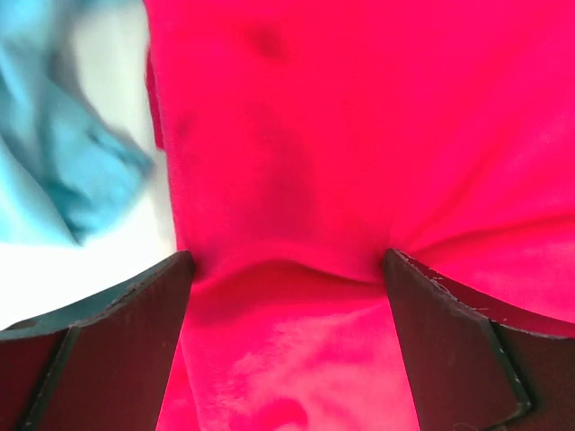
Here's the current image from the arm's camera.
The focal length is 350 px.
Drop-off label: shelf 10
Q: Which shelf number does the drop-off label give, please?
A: The drop-off label gives shelf 10.
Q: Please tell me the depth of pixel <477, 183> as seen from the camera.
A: 0.136 meters.
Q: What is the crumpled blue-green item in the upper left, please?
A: A piece of cloth
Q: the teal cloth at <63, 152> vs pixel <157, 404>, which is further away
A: The teal cloth at <63, 152>.
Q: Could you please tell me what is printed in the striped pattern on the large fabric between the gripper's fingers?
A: The large fabric between the gripper's fingers isn't striped; it is a plain bright pinkish red.
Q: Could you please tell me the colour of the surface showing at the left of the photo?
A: The surface showing at the left is white.
